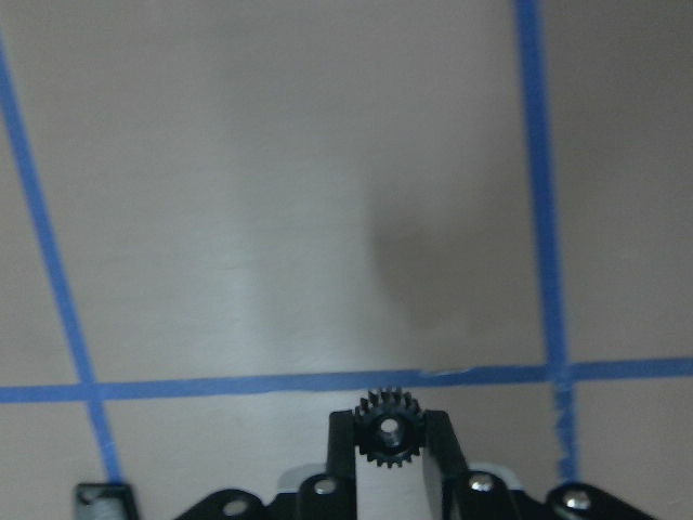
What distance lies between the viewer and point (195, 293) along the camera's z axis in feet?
0.81

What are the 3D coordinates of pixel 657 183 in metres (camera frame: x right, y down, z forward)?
(0.130, -0.033, 0.212)

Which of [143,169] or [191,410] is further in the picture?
[191,410]

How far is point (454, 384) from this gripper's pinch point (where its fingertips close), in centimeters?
9.1

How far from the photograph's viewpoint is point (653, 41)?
0.20 m

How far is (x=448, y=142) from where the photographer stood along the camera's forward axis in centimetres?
21.8

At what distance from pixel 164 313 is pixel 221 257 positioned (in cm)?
4.4

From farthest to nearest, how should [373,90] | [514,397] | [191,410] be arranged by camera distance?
[191,410] → [514,397] → [373,90]

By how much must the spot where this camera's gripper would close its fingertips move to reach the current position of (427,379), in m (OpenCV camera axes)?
(0.025, 0.000, 0.084)

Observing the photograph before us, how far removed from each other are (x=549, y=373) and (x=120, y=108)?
23.4cm

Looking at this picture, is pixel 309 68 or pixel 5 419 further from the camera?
pixel 5 419

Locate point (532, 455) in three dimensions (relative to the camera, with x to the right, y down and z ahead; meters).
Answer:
(0.090, 0.095, 0.247)

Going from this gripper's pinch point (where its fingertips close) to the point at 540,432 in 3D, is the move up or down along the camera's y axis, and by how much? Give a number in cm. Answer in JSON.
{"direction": "down", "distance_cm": 2.5}

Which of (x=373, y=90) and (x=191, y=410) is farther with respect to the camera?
(x=191, y=410)

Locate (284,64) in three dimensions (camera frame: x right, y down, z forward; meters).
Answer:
(-0.028, -0.086, 0.218)

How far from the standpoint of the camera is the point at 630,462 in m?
0.24

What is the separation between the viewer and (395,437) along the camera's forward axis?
15.0 centimetres

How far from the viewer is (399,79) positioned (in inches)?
8.43

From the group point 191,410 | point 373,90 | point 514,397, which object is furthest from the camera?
point 191,410

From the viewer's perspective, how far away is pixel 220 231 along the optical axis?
0.783 feet

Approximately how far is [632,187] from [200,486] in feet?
0.86

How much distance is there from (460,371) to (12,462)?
10.13 inches

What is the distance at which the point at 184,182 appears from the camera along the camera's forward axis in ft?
0.77

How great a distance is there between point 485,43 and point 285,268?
131 mm

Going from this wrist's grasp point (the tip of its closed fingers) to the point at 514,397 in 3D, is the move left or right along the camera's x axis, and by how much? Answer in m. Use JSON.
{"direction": "right", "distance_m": 0.067}

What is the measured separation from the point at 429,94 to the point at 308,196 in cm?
6.9

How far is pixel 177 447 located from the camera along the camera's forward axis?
0.27m
